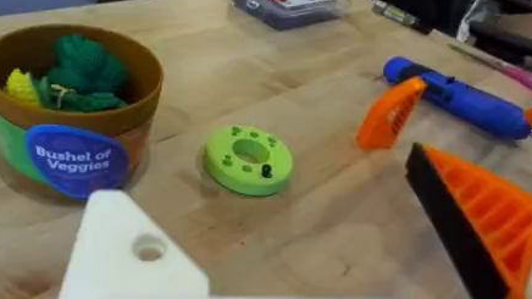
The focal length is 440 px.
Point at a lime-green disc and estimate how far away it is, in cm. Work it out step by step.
Position in the image: (247, 158)
Edges: (203, 161), (292, 161)
Apparent span = 292 - 203 = 89 px
True span ≈ 8.8 cm
Distance = focal length · true span / apparent span = 440 · 8.8 / 89 = 43.5 cm
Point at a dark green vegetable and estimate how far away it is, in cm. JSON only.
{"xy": [88, 67], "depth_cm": 36.7}
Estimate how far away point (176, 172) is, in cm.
41.9
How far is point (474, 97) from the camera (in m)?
0.602
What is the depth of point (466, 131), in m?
0.601
